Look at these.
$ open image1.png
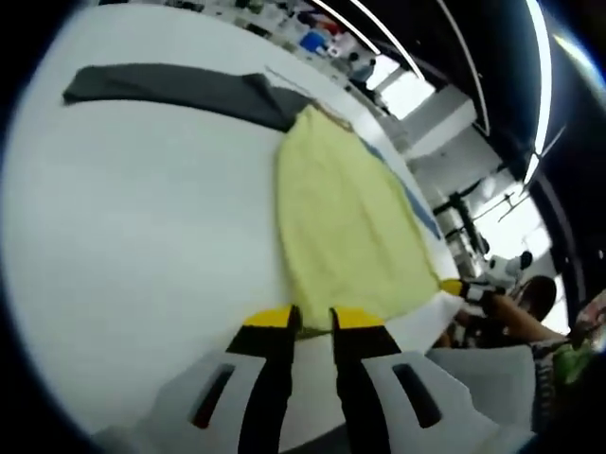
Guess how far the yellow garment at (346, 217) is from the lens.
About 219 mm.
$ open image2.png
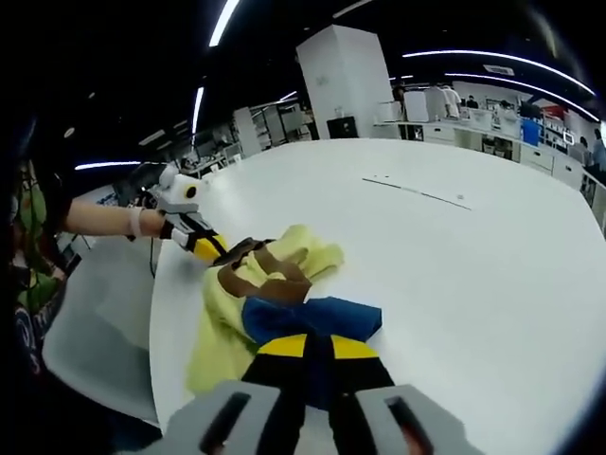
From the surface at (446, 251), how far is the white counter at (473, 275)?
About 52 mm.
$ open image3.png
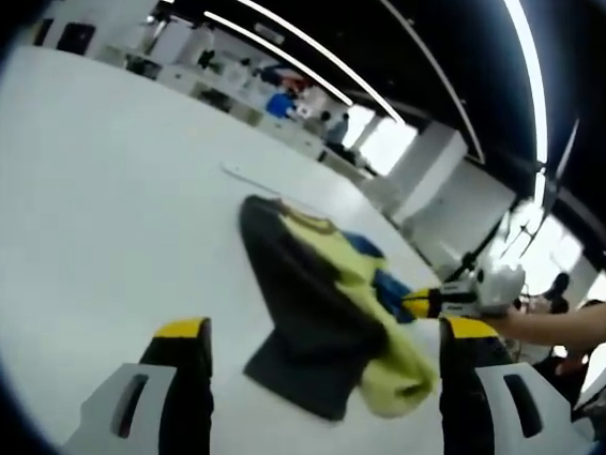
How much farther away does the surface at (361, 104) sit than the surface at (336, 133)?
About 1006 mm.
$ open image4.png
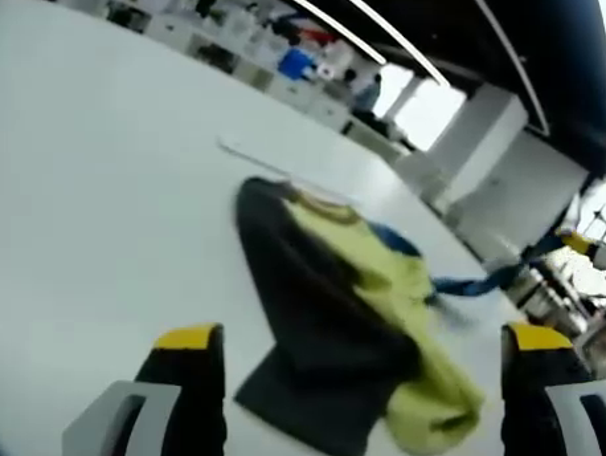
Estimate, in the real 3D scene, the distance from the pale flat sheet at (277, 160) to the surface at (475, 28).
About 3965 mm.
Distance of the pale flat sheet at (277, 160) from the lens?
About 464 mm.
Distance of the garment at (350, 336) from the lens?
About 203 mm.
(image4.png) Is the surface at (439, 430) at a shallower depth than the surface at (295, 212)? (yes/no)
Yes.
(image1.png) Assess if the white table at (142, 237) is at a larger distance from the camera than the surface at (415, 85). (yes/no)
No.
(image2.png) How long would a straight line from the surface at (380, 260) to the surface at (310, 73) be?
About 3560 mm.
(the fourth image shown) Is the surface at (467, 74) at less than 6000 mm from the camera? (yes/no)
Yes.
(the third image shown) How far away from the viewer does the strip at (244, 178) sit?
About 411 mm.
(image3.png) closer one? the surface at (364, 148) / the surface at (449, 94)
The surface at (449, 94).
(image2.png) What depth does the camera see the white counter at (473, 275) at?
About 179 mm.
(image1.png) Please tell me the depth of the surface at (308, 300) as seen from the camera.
About 131 mm.
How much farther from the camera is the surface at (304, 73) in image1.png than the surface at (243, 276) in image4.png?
319 mm.
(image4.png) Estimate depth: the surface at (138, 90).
About 368 mm.
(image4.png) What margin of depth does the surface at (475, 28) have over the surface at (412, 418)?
About 2354 mm.
